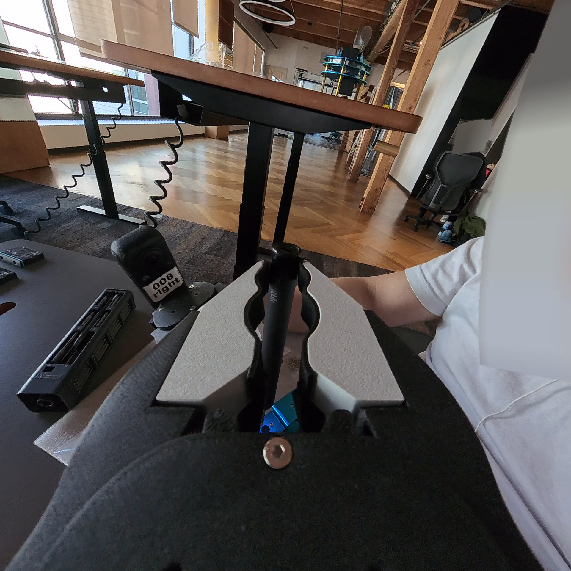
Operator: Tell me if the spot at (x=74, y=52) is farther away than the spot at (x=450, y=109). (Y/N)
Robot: N
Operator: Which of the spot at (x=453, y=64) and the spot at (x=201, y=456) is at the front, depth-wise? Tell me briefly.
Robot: The spot at (x=201, y=456) is nearer.
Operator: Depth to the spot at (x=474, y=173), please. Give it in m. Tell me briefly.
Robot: Roughly 2.89 m from the viewpoint.
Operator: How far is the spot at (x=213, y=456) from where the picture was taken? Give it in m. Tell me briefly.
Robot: It's about 0.05 m away.
